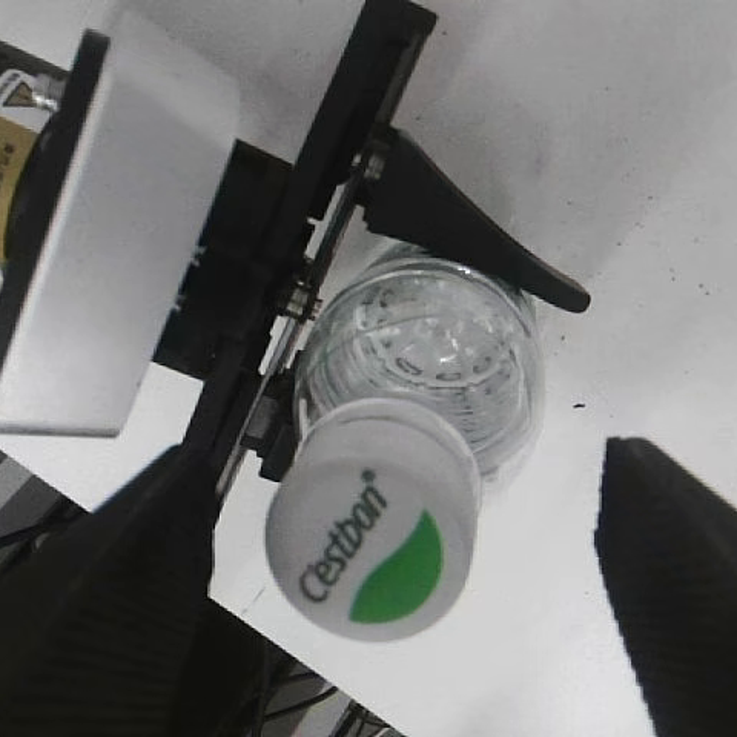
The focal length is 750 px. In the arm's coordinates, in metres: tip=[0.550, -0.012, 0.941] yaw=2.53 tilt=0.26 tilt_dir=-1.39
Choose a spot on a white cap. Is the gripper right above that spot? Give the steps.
White cap: pixel (375, 507)
Spot straight below the gripper: (407, 498)
Error right in the picture ≈ -0.002 m
Error up in the picture ≈ 0.006 m
Picture right, in the arm's axes = (cos(yaw), sin(yaw)) = (cos(2.53), sin(2.53)) = (-0.819, 0.574)
Picture up, in the arm's axes = (-sin(yaw), cos(yaw)) = (-0.574, -0.819)
Move = error right * picture right + error up * picture up = -0.002 * (-0.819, 0.574) + 0.006 * (-0.574, -0.819) = (-0.002, -0.006) m
New position = tip + move = (0.550, -0.012) + (-0.002, -0.006) = (0.548, -0.018) m
Length of the move = sqrt((-0.002)^2 + (-0.006)^2) = 0.006 m
Lined up (within 0.02 m)? 0.006 < 0.02, so yes
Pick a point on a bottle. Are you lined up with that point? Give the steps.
Bottle: pixel (419, 384)
Spot straight below the gripper: (407, 498)
Error right in the picture ≈ -0.005 m
Error up in the picture ≈ 0.004 m
Picture right, in the arm's axes = (cos(yaw), sin(yaw)) = (cos(2.53), sin(2.53)) = (-0.819, 0.574)
Picture up, in the arm's axes = (-sin(yaw), cos(yaw)) = (-0.574, -0.819)
Move = error right * picture right + error up * picture up = -0.005 * (-0.819, 0.574) + 0.004 * (-0.574, -0.819) = (0.002, -0.006) m
New position = tip + move = (0.550, -0.012) + (0.002, -0.006) = (0.552, -0.018) m
Length of the move = sqrt(0.002^2 + (-0.006)^2) = 0.006 m
Lined up (within 0.02 m)? 0.006 < 0.02, so yes
